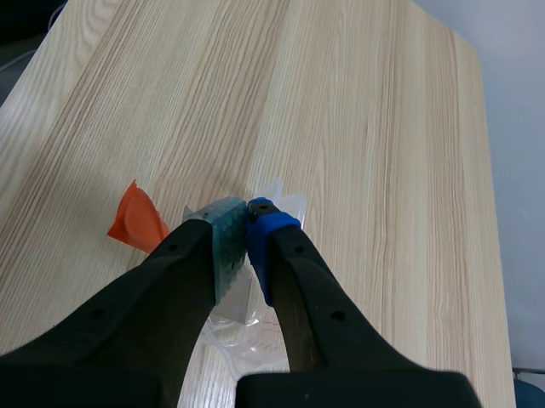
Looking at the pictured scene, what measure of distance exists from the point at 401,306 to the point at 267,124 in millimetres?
249

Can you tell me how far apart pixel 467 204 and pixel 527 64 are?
1.045ft

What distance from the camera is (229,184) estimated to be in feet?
1.04

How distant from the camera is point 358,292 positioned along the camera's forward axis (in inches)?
13.74

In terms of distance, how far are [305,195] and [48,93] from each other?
0.805 feet

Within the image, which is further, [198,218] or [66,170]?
[66,170]

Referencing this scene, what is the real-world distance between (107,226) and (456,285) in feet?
1.33

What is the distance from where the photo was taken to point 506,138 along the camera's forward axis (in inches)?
26.44

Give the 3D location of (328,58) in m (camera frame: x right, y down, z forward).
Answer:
(0.066, -0.189, 0.434)

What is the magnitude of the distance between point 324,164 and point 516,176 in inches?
21.98

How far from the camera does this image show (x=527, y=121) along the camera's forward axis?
63.1cm

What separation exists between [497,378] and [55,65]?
22.93 inches

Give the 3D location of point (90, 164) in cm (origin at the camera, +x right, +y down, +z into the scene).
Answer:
(-15.1, -3.1, 26.7)

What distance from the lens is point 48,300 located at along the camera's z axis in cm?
22.9

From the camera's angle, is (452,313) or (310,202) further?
(452,313)

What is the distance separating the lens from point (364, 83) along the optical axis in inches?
17.74

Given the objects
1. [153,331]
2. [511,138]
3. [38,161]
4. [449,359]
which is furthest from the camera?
[511,138]

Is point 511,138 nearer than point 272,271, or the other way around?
point 272,271

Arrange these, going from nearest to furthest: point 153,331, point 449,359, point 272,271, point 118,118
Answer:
point 153,331 → point 272,271 → point 118,118 → point 449,359

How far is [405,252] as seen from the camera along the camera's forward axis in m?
0.40

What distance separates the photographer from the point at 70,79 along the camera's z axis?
278 millimetres

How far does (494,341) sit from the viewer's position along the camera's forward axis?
424mm

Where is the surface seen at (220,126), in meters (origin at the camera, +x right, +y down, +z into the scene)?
(-0.057, -0.076, 0.331)
